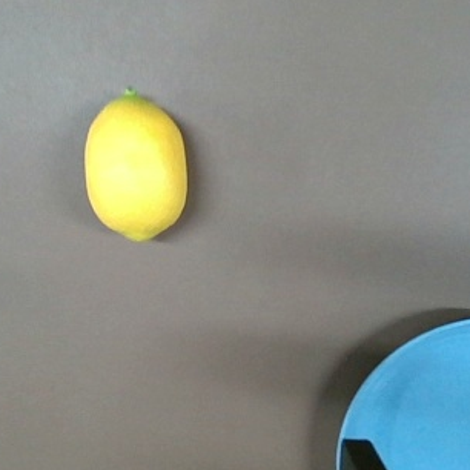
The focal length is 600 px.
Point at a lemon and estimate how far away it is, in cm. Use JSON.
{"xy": [134, 143], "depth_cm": 34.2}
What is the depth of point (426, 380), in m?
0.40
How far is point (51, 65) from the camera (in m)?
0.39
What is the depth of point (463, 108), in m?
0.38
